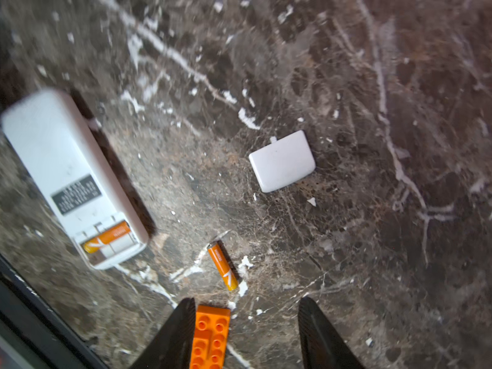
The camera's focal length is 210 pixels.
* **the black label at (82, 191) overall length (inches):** 1.4
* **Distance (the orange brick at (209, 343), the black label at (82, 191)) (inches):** 6.4
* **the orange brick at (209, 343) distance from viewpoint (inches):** 7.4
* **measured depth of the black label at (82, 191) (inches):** 6.3
